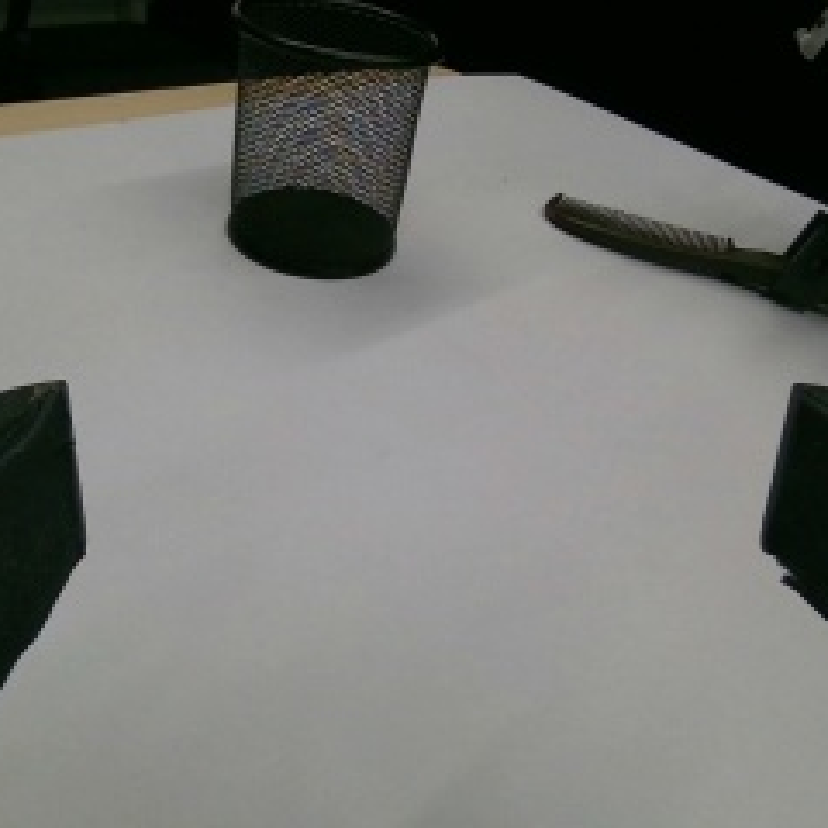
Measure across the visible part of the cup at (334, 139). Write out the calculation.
Physical span: about 7.5 cm
Opposite edges: (235, 136), (411, 142)
Span in the image = sqrt((411 - 235)^2 + (142 - 136)^2) = 176 px
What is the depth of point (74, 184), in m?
0.374
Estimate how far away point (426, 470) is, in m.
0.256
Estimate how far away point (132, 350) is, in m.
0.280
